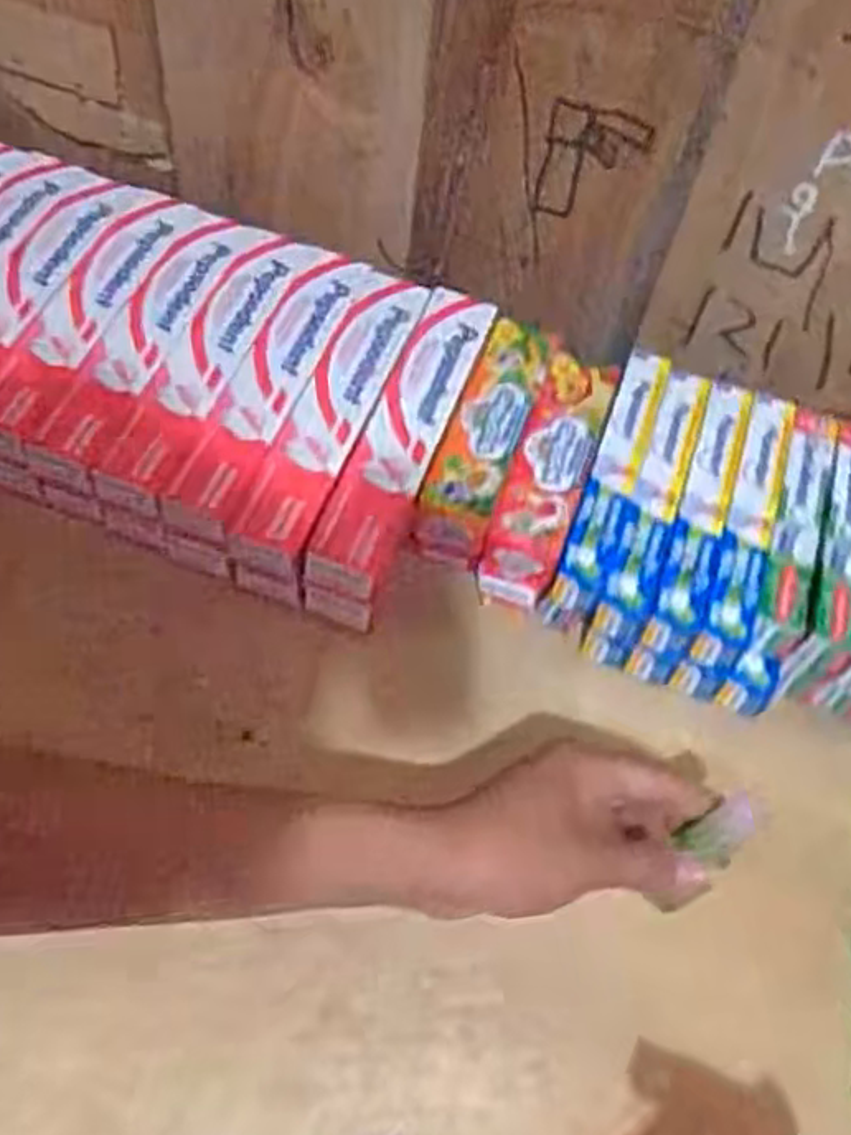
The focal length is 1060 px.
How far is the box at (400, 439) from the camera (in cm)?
66.7
